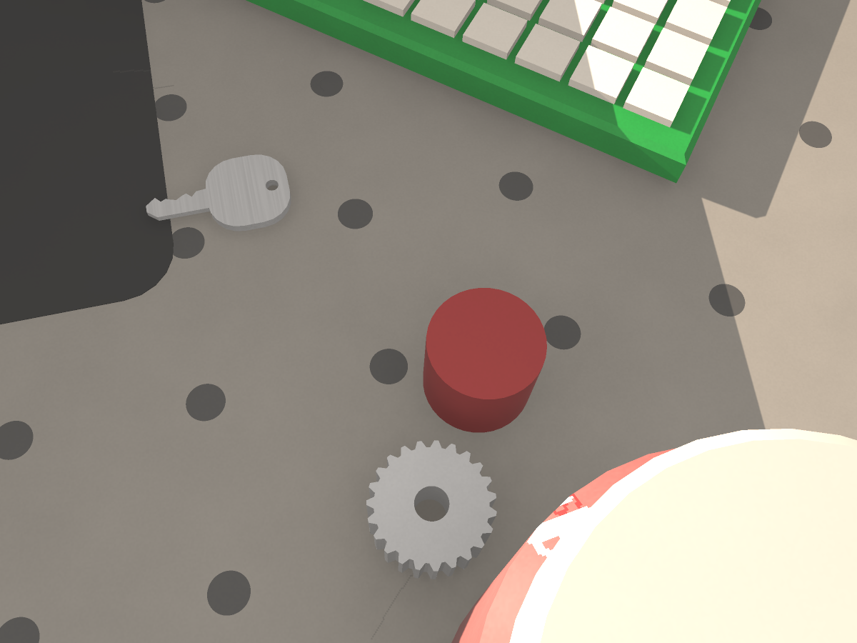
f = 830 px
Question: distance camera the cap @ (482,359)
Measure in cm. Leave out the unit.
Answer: 21.1

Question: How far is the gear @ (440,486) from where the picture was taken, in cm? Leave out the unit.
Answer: 21.1

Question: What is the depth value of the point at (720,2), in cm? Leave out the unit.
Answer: 28.3

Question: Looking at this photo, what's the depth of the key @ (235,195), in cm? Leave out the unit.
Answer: 25.9

